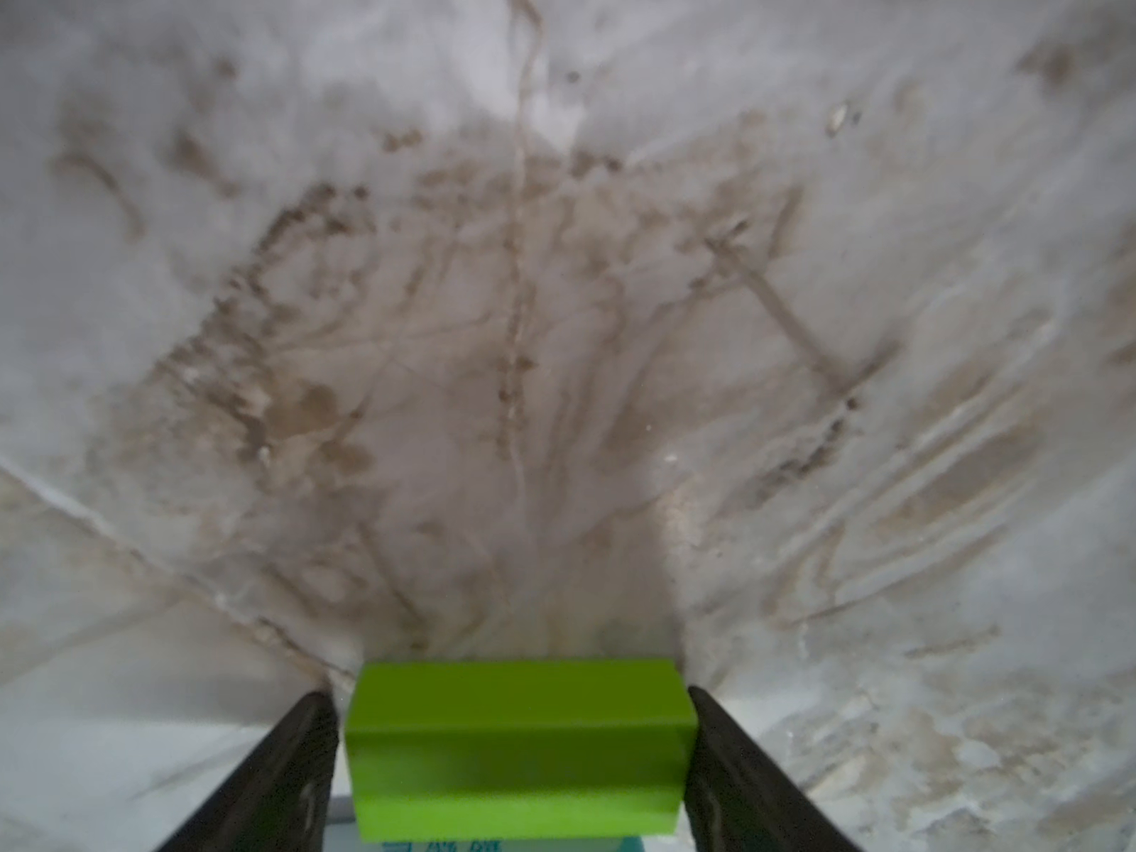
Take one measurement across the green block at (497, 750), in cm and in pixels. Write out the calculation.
Physical size: about 6.0 cm
Edge pixels: (347, 753), (692, 747)
Size in the image = sqrt((692 - 347)^2 + (753 - 747)^2) = 345 px
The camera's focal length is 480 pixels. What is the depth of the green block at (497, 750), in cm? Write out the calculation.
Depth = focal length * physical size / size in the image = 480 * 6.0 / 345 = 8.3 cm
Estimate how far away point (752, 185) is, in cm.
6.4
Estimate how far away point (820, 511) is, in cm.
8.4
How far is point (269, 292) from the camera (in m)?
0.067
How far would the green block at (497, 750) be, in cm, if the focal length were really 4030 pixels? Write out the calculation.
Depth = focal length * physical size / size in the image = 4030 * 6.0 / 345 = 70.1 cm
